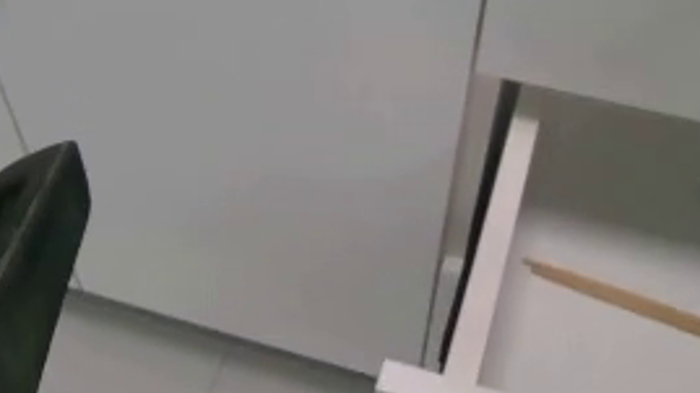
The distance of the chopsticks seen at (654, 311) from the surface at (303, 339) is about 35.4 centimetres.
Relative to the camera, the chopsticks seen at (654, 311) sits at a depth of 63.5 centimetres.
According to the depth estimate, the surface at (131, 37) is 60.8 centimetres from the camera.
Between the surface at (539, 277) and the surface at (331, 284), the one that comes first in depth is the surface at (539, 277).
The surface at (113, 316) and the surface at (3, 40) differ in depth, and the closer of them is the surface at (3, 40).
